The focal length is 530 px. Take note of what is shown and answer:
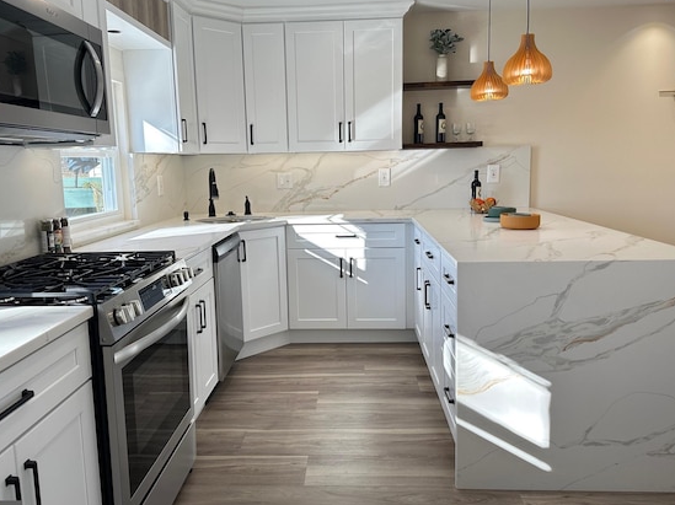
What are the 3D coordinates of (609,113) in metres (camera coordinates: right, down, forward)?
(2.08, -1.06, 4.09)

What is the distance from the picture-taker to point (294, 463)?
233 cm

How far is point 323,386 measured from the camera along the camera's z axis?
123 inches

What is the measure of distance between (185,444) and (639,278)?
1875mm

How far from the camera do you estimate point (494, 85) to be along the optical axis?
3119mm

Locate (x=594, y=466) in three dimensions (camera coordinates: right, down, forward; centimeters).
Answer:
(100, 83, 212)

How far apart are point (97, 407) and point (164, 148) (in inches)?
86.1

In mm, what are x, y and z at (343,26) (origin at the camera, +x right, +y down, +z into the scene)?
(44, -1625, 3756)

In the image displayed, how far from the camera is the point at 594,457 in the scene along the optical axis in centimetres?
212

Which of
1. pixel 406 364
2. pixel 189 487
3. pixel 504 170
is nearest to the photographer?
pixel 189 487

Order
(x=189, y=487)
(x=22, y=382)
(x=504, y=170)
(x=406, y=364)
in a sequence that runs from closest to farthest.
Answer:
(x=22, y=382) < (x=189, y=487) < (x=406, y=364) < (x=504, y=170)

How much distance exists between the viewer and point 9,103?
1.46 m

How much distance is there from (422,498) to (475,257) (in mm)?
962

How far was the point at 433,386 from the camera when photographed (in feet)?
10.2

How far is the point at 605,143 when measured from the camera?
13.5 ft

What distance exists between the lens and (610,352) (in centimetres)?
205

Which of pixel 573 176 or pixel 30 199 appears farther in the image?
pixel 573 176

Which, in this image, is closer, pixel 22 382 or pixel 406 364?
pixel 22 382

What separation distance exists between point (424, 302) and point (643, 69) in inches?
103

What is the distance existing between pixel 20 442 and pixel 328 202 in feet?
10.7

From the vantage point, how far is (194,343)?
250 cm

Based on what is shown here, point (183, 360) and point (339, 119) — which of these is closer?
point (183, 360)

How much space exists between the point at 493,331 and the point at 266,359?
1.92 metres
